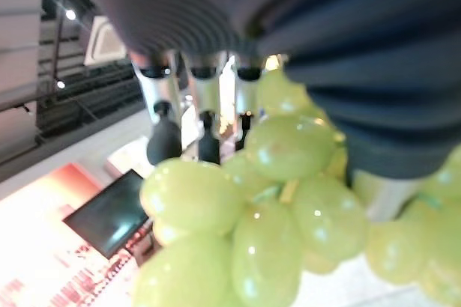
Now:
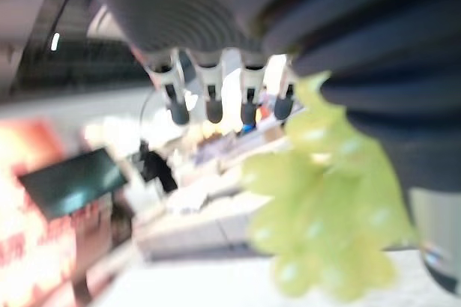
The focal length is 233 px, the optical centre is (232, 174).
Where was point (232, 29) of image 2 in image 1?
on the gripper
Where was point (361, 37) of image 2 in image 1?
on the gripper
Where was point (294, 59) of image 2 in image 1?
on the gripper
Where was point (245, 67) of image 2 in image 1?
on the gripper
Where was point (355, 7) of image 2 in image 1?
on the gripper
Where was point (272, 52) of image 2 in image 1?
on the gripper
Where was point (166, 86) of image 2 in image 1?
on the gripper
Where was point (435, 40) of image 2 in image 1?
on the gripper
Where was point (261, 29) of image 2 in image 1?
on the gripper
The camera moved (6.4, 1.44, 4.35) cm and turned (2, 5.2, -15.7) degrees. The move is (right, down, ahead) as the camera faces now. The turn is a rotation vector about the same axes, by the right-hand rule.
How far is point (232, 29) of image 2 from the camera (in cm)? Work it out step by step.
Same point in image 1: it moves with the camera, so can't triangulate
Depth ≈ 7.8 cm
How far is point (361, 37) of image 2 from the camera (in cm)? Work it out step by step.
Same point in image 1: it moves with the camera, so can't triangulate
Depth ≈ 4.8 cm
